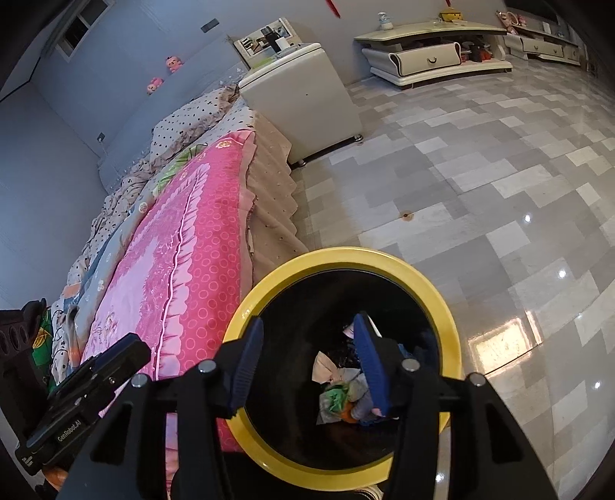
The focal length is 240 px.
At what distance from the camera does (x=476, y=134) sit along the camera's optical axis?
82.4 centimetres

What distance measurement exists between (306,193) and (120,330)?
0.988 metres

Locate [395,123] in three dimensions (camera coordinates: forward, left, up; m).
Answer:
(1.128, -0.512, 0.803)

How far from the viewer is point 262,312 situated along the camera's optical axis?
304 mm

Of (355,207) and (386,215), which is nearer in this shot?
(386,215)

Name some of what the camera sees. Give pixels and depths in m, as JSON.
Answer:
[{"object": "trash bin", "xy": [439, 302], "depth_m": 0.197}, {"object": "pink bedspread", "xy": [185, 269], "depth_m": 0.350}]

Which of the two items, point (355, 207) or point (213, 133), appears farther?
point (213, 133)

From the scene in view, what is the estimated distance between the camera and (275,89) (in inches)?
35.18

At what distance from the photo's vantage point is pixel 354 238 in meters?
0.868

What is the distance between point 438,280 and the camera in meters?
0.640

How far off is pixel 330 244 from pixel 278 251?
341 mm

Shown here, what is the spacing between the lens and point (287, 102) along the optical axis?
0.959m

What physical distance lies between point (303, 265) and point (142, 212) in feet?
2.731

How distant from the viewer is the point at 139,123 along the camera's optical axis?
1523 millimetres

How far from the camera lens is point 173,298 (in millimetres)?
325

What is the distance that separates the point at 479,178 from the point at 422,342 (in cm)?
86.1

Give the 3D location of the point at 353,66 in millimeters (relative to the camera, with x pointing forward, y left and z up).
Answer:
(1608, -434, 1828)
